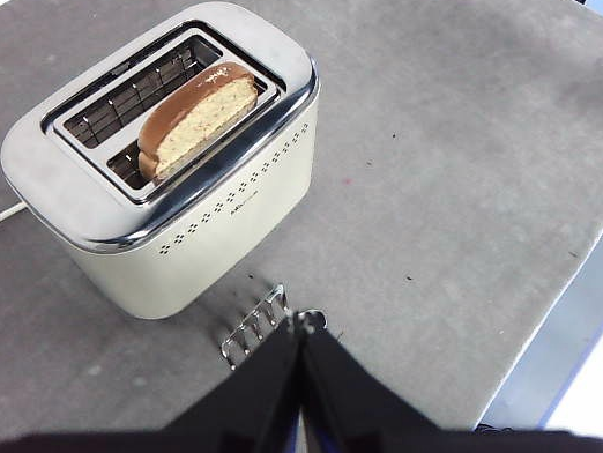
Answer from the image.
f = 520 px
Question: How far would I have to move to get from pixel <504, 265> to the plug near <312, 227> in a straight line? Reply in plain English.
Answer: The camera can't see the plug from here.

